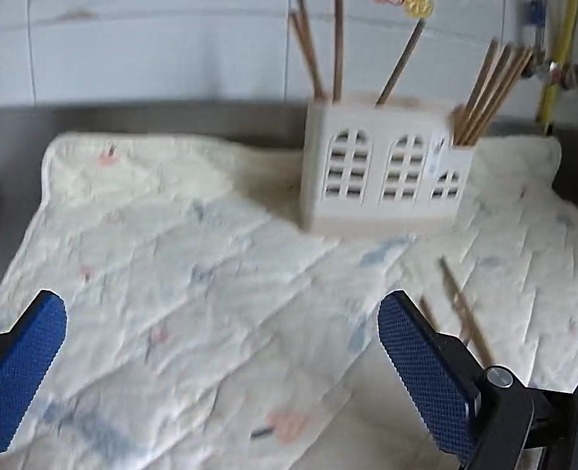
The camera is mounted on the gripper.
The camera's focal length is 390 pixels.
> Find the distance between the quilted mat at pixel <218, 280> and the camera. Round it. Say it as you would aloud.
Thirty-three centimetres.
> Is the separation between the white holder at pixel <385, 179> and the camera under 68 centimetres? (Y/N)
Y.
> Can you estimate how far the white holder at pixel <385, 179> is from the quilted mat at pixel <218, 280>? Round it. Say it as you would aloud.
Nineteen centimetres.
